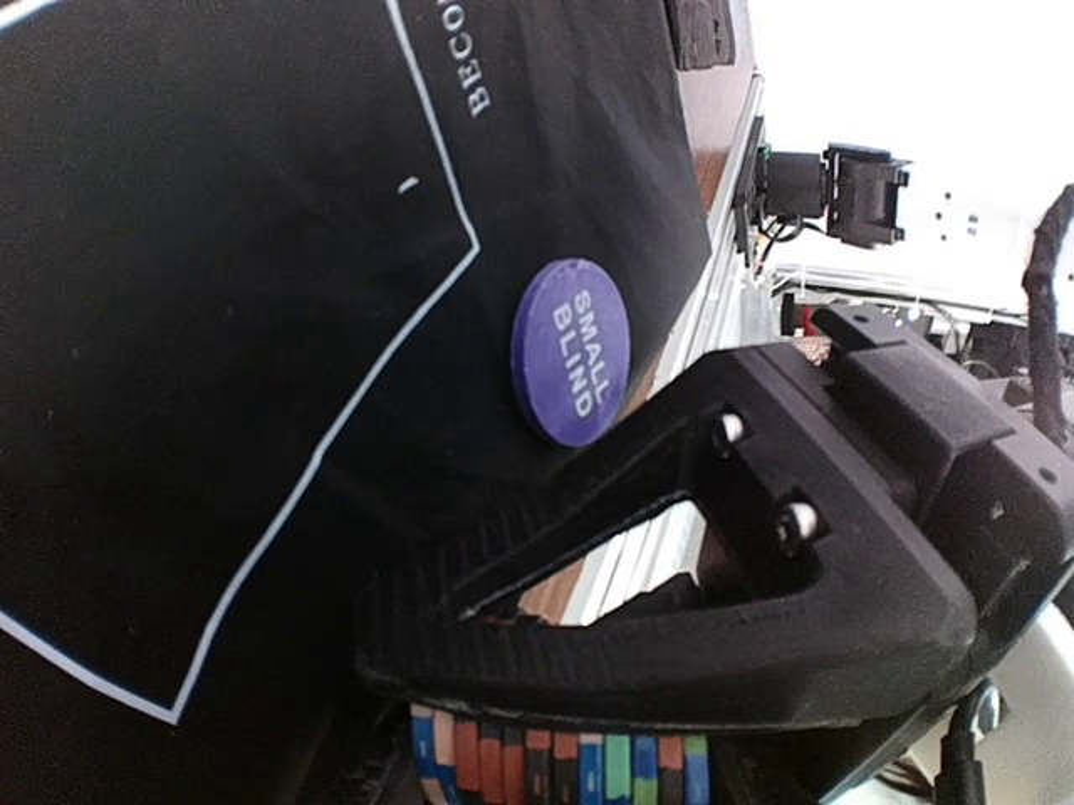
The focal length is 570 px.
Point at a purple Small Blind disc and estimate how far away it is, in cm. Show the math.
Pixel: (573, 327)
Edges: (570, 259), (570, 445)
Apparent span = 445 − 259 = 186 px
Real span ≈ 4.6 cm
Depth = focal length × real span ÷ apparent span = 570 × 4.6 ÷ 186 = 14.1 cm
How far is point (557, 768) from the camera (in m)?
0.06
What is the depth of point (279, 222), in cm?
6.4
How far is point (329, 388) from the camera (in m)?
0.08
